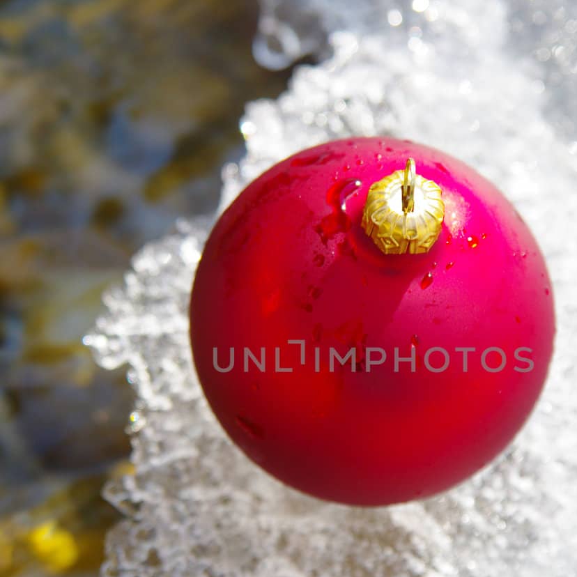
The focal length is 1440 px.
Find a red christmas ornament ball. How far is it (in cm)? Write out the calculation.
Pixel: (371, 320)
Endpoints: (297, 153), (447, 484)
Size in the image = √((447 − 297)² + (484 − 153)²) = 363 px
Actual size ≈ 6.2 cm
Depth = focal length × actual size / size in the image = 1440 × 6.2 / 363 = 24.6 cm
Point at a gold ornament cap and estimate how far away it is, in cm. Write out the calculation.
Pixel: (404, 212)
Endpoints: (394, 255), (413, 159)
Size in the image = √((413 − 394)² + (255 − 159)²) = 98 px
Actual size ≈ 1.6 cm
Depth = focal length × actual size / size in the image = 1440 × 1.6 / 98 = 23.5 cm
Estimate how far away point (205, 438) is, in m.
0.316
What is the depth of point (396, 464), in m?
0.250
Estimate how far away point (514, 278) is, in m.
0.246
